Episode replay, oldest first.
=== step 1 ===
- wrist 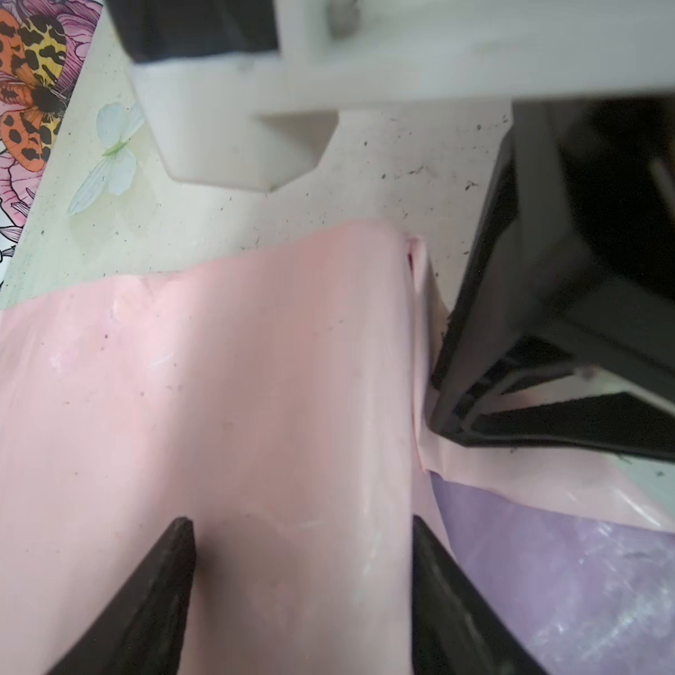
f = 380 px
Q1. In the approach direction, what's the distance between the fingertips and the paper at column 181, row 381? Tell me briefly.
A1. 3.2 centimetres in the pointing direction.

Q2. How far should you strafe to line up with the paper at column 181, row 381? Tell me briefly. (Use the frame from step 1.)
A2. Should be 3.3 centimetres left.

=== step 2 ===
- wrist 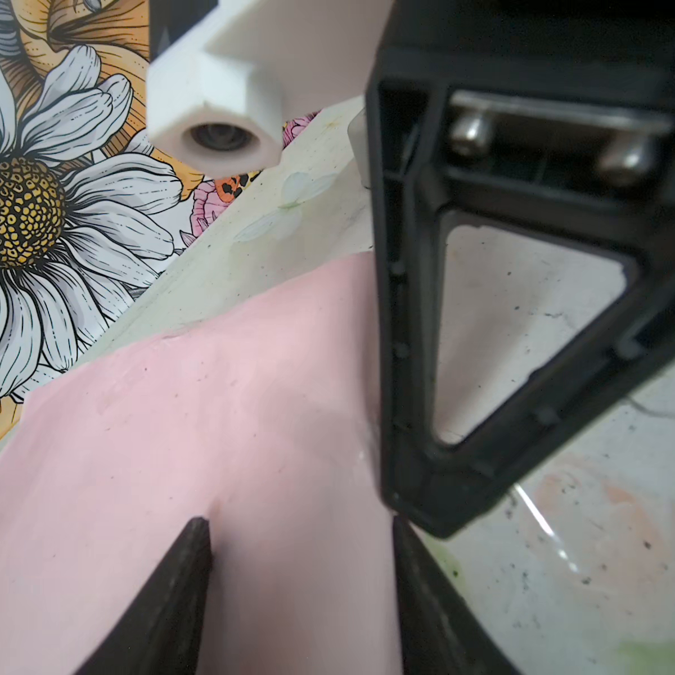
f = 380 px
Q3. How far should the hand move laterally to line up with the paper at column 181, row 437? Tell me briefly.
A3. 3.7 centimetres left, roughly.

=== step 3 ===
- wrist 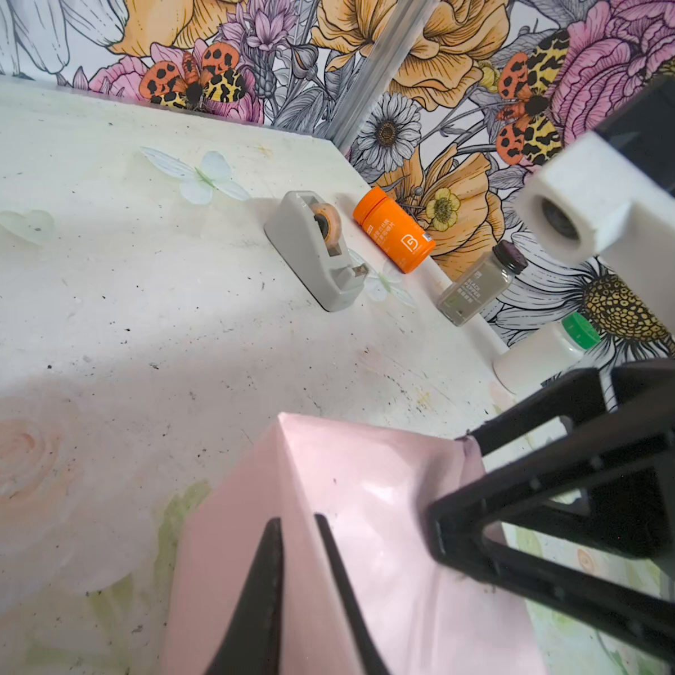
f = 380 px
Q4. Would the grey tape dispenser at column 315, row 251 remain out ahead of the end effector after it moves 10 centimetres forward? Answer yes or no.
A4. yes

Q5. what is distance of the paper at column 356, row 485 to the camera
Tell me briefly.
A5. Roughly 11.3 centimetres.

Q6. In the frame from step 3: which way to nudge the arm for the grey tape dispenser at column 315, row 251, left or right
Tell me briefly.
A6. That's right.

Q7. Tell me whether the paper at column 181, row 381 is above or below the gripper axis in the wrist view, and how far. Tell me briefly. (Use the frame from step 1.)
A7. Looks like 2.4 centimetres up.

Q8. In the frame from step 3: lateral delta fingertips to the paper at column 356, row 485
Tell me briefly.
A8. 1.8 centimetres right or so.

